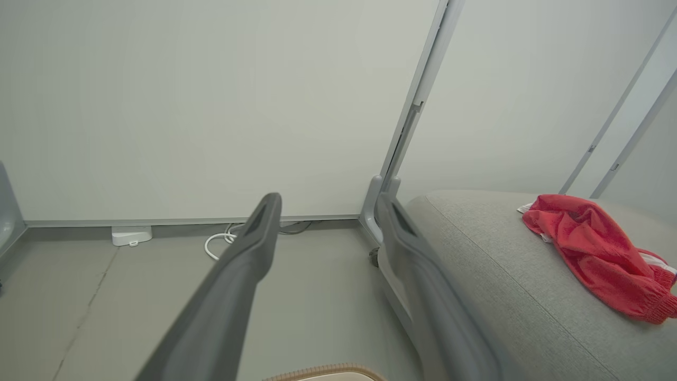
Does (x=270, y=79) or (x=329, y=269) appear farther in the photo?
(x=329, y=269)

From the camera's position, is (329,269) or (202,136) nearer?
(202,136)

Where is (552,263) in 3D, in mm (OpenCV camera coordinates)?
(342, 131, 402)

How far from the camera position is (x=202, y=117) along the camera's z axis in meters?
0.61

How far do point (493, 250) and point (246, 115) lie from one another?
60.3 cm

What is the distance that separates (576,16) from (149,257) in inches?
59.09

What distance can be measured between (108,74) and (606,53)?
160.2cm

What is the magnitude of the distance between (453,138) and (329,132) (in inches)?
18.15

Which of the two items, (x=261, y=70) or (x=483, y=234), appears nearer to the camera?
(x=483, y=234)

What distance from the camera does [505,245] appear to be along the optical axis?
0.44 metres

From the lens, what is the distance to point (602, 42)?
910 millimetres

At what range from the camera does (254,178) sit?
2.397ft

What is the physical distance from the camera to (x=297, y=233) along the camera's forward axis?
35.23 inches

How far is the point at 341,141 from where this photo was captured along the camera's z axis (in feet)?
2.52

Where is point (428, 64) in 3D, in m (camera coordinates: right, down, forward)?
(0.259, -0.341, 0.742)

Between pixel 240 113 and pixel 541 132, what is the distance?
3.823 feet

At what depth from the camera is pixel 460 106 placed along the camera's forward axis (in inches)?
33.33

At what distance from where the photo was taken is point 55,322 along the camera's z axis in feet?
1.56

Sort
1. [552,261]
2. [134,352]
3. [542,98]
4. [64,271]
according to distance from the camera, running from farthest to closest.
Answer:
[542,98] > [64,271] > [134,352] > [552,261]

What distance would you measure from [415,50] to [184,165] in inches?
26.93

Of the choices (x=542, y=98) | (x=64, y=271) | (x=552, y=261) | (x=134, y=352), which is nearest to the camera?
(x=552, y=261)

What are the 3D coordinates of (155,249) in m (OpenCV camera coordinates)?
(-0.502, 0.185, 0.697)

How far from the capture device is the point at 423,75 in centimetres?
75.6
